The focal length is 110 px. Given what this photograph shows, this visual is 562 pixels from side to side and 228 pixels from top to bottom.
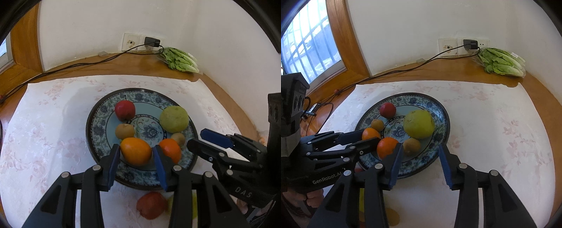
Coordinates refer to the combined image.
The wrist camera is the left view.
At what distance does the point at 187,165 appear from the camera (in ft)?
0.427

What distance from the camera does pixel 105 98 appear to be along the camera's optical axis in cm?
17.2

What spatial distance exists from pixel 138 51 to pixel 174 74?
231mm

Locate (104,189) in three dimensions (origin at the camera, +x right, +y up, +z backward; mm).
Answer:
(-23, -52, -66)

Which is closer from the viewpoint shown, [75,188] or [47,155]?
[75,188]

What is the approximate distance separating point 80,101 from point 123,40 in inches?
14.20

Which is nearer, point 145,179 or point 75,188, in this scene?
point 75,188

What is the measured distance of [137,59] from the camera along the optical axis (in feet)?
1.246

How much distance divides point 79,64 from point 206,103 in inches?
16.38

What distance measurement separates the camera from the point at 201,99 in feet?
0.909

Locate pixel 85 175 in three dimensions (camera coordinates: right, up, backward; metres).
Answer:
(-0.039, -0.042, -0.068)

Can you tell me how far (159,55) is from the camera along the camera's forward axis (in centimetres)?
39.3

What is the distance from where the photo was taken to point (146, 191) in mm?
114

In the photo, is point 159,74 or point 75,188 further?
point 159,74

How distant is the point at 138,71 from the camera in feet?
1.018

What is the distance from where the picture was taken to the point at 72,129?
145 mm

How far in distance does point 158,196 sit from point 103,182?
65mm
